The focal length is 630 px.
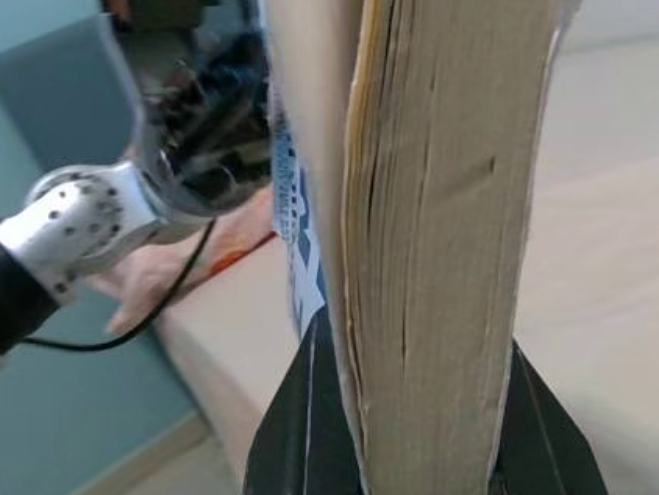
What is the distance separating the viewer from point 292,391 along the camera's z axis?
74 millimetres

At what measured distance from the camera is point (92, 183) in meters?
0.306

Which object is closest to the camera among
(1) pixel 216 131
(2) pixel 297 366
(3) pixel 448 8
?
(3) pixel 448 8

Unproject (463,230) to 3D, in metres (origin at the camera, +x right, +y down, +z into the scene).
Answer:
(0.013, -0.002, 0.060)

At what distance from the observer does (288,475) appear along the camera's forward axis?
6.4 centimetres

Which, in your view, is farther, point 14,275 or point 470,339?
point 14,275

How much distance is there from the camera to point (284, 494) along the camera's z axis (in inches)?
2.46

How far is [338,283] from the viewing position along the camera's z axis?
2.44 inches

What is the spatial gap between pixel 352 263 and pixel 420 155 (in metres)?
0.012

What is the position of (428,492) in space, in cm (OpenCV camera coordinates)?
(1.0, 2.5, 6.5)

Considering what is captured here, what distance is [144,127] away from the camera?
0.267m

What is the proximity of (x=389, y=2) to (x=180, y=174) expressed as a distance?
8.20 inches

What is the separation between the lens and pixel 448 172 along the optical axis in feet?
0.193

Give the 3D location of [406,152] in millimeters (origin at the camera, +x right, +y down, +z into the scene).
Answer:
(7, -9, 58)

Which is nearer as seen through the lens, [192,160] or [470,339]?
[470,339]

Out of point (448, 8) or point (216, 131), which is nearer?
point (448, 8)

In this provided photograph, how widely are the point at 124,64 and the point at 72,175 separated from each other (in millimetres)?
73

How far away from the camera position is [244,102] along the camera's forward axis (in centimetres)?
22.9

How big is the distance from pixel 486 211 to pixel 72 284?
28.7 cm

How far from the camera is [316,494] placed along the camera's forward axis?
0.204ft

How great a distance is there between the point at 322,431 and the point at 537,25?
0.046 meters

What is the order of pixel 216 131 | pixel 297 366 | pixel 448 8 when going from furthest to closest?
1. pixel 216 131
2. pixel 297 366
3. pixel 448 8
